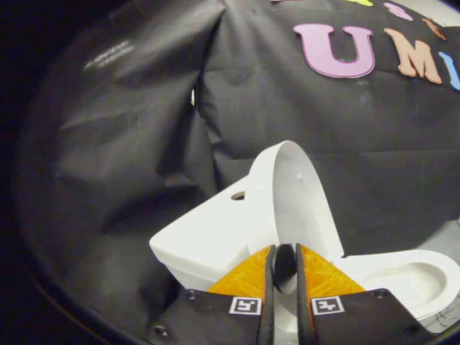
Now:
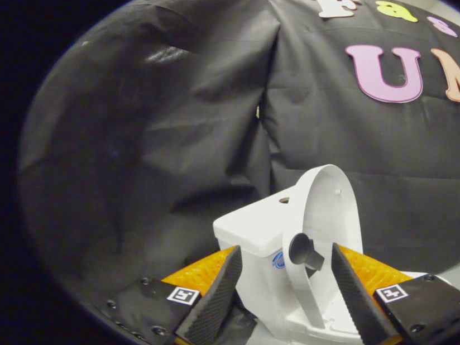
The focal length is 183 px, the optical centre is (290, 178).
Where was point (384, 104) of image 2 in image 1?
[335, 79]
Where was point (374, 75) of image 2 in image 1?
[323, 52]
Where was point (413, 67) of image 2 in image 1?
[365, 44]
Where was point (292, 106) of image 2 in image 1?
[232, 89]
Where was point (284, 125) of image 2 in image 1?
[225, 110]
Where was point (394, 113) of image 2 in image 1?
[345, 89]
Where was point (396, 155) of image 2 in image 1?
[351, 132]
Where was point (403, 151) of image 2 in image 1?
[358, 127]
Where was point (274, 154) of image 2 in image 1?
[215, 144]
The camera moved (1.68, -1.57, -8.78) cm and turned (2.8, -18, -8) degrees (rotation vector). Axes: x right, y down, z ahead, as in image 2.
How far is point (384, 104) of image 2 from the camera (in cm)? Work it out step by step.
Match in image 1: (335, 79)
Lens distortion: too large to triangulate
Depth ≈ 55.9 cm
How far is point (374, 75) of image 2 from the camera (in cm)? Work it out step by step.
Match in image 1: (323, 52)
Lens distortion: too large to triangulate
Depth ≈ 53.6 cm
